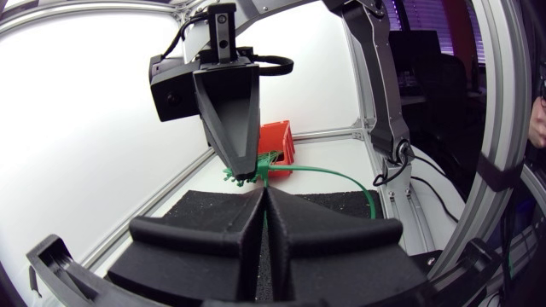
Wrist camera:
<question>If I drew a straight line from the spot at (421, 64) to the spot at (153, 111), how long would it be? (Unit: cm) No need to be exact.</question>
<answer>137cm</answer>
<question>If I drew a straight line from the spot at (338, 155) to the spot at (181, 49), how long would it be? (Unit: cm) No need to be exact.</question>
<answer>84cm</answer>
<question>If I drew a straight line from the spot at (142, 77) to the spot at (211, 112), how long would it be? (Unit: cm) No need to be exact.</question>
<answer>70cm</answer>
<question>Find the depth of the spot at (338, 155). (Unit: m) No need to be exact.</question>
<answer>0.63m</answer>
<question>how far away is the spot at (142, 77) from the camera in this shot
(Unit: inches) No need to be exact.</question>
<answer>24in</answer>
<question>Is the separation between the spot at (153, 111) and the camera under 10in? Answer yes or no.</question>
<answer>no</answer>
